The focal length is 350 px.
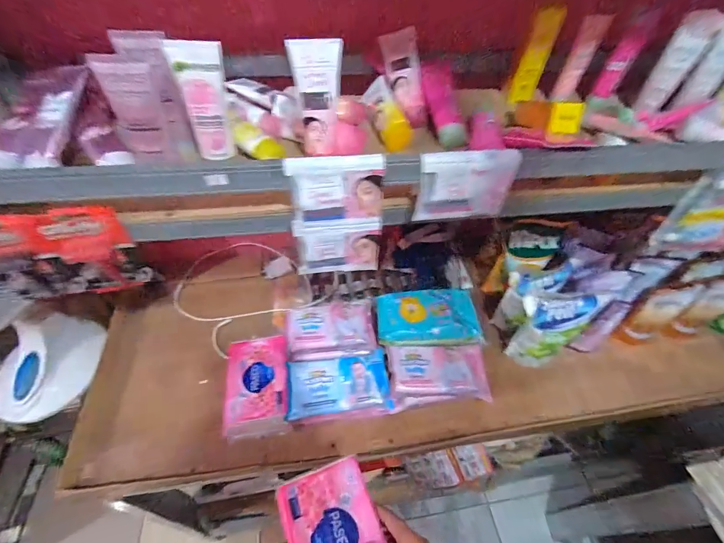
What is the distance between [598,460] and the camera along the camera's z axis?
41.93 inches

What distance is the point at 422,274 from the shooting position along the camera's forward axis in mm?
845

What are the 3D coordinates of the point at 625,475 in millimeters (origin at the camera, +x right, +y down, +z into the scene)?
(749, 581, 1009)

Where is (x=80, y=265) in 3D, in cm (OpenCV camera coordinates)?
(-36.7, -0.7, 46.3)

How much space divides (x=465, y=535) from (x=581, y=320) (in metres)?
0.957

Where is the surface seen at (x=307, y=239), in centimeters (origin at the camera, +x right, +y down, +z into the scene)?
(-6.7, -3.9, 44.1)

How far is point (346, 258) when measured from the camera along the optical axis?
0.484m

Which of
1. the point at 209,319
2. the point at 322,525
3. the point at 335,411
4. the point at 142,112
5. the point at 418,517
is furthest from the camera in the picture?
the point at 418,517

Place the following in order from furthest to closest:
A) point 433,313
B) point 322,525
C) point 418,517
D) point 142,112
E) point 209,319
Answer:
point 418,517 → point 209,319 → point 433,313 → point 322,525 → point 142,112

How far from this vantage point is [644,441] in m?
0.961

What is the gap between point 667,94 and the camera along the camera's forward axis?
607mm

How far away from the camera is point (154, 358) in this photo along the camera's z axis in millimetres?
744

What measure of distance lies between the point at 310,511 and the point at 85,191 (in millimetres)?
507

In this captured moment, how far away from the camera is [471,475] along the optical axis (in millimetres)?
1014

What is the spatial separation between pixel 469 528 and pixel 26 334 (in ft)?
4.622

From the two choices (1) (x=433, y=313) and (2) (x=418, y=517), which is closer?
(1) (x=433, y=313)

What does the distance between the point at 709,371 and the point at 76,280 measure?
1230mm

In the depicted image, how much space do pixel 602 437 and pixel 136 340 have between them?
1281mm

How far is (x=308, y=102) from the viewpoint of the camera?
444mm

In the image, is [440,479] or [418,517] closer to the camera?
[440,479]

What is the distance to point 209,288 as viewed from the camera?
0.878 meters

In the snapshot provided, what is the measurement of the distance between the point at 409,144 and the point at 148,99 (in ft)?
1.147
